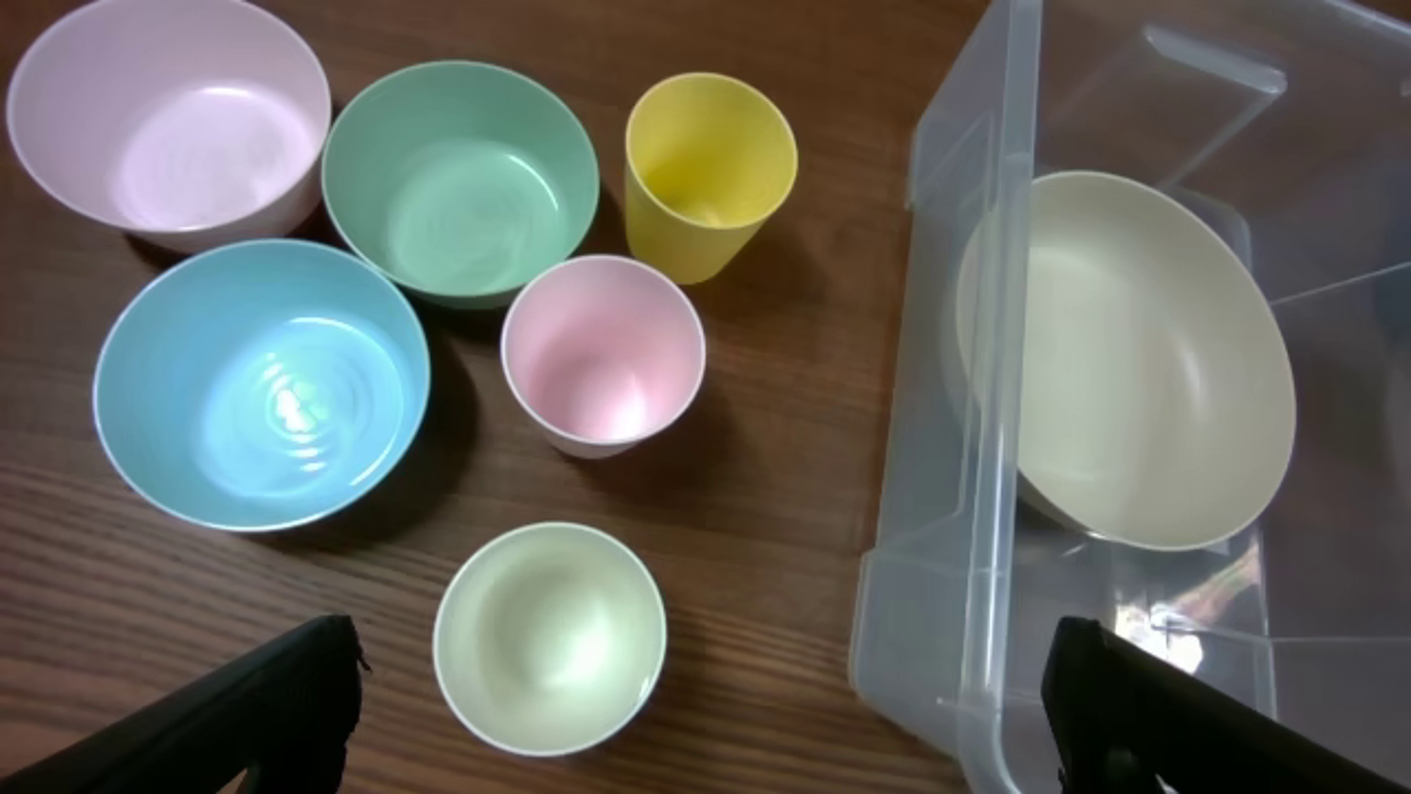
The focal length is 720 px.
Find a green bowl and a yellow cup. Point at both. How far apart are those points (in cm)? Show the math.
Green bowl: at (457, 157), depth ≈ 36.6 cm
Yellow cup: at (713, 153), depth ≈ 35.8 cm
Gap across the image ≈ 13.1 cm
Depth gap = 36.6 - 35.8 = 0.8 cm
Straight-line distance = √(gap across the image² + depth gap²) = √(13.1² + 0.8²) = 13.1 cm
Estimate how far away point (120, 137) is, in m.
0.328
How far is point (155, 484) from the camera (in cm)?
26.7
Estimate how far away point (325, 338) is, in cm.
32.5
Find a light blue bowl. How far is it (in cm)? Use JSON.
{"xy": [261, 384], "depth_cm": 31.5}
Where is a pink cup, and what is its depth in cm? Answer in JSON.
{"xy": [605, 334], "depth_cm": 33.3}
